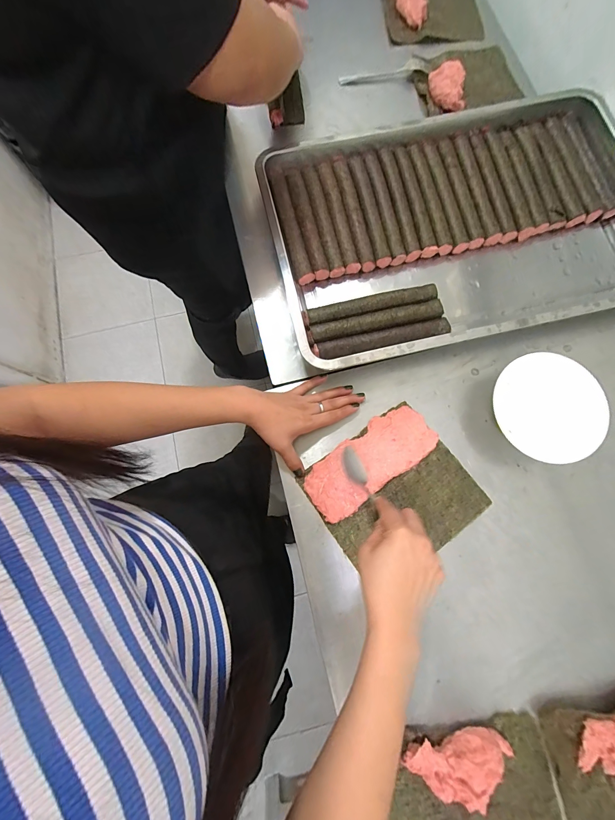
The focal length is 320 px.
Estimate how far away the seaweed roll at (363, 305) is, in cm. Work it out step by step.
Edge pixels: (305, 317), (436, 289)
Actual size ~ 20.7 cm
Size in the image = sqrt((436 - 305)**2 + (317 - 289)**2) = 134 px
Depth = focal length * actual size / size in the image = 320 * 20.7 / 134 = 49.4 cm
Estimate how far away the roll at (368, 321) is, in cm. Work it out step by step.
Edge pixels: (311, 335), (442, 307)
Actual size ~ 20.2 cm
Size in the image = sqrt((442 - 311)**2 + (335 - 307)**2) = 134 px
Depth = focal length * actual size / size in the image = 320 * 20.2 / 134 = 48.2 cm
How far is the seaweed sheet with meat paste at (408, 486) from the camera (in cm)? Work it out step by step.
Edge pixels: (334, 540), (449, 450)
Actual size ~ 19.8 cm
Size in the image = sqrt((449 - 334)**2 + (540 - 450)**2) = 146 px
Depth = focal length * actual size / size in the image = 320 * 19.8 / 146 = 43.4 cm
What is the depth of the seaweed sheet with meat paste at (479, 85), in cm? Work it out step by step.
Edge pixels: (415, 89), (511, 71)
Actual size ~ 17.8 cm
Size in the image = sqrt((511 - 415)**2 + (89 - 71)**2) = 98 px
Depth = focal length * actual size / size in the image = 320 * 17.8 / 98 = 58.1 cm
